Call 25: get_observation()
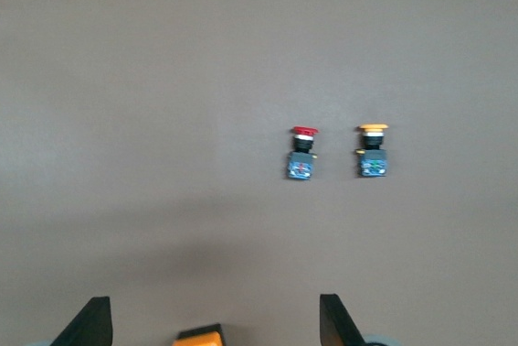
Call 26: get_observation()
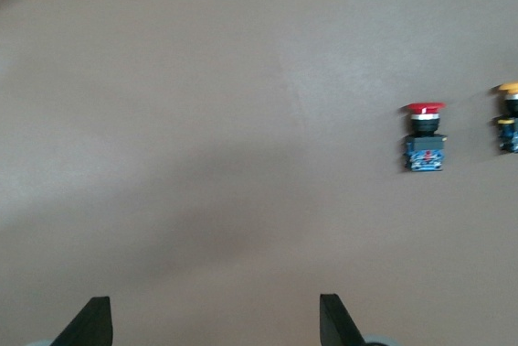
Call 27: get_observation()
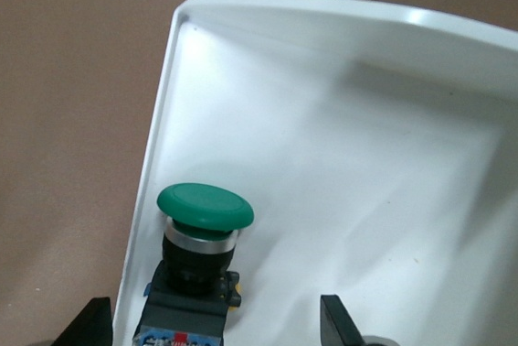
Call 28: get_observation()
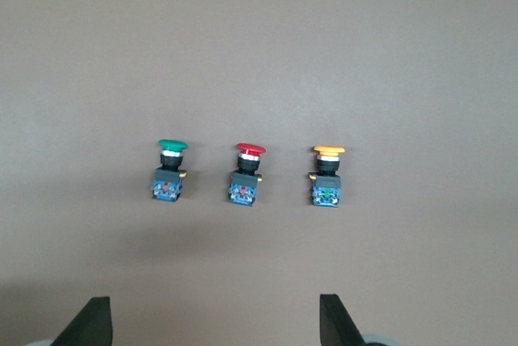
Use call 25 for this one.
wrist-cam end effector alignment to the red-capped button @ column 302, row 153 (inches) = right by 4.3, up by 1.8
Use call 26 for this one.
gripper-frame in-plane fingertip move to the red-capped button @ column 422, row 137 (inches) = right by 8.7, up by 2.9
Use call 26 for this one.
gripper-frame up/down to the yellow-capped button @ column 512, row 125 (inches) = up by 3.3
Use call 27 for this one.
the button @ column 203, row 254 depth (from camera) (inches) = 6.0
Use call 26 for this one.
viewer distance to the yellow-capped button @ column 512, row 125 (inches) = 15.2
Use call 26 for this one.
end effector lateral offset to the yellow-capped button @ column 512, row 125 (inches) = right by 12.4
